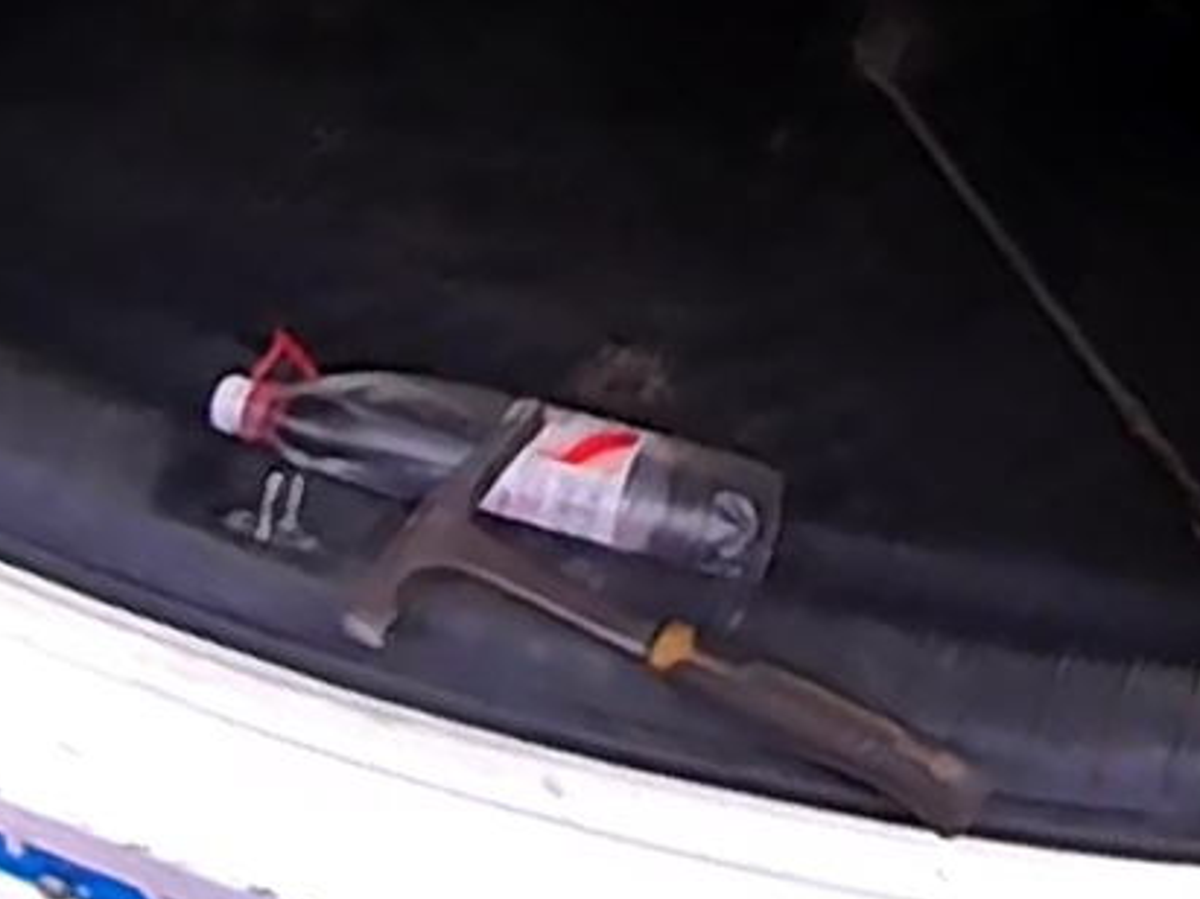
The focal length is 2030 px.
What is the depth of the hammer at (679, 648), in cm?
87.7
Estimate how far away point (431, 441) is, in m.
1.09
